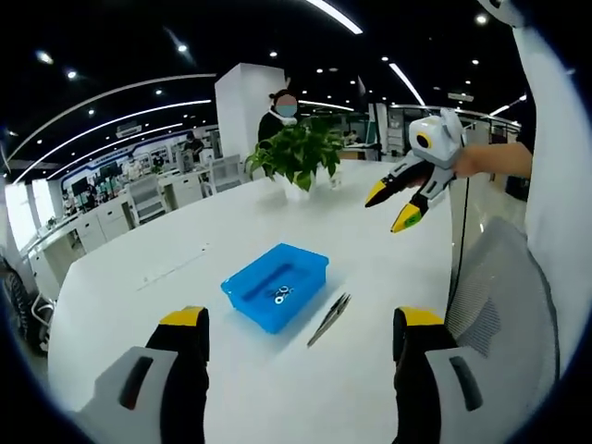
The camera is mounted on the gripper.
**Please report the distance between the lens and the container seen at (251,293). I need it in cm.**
34.9 cm

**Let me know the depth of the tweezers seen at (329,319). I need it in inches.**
11.2 in

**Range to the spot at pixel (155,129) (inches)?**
164.3 in

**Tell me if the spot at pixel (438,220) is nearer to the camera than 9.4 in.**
No

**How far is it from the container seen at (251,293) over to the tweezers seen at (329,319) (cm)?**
15.7 cm

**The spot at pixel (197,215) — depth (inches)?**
31.4 in

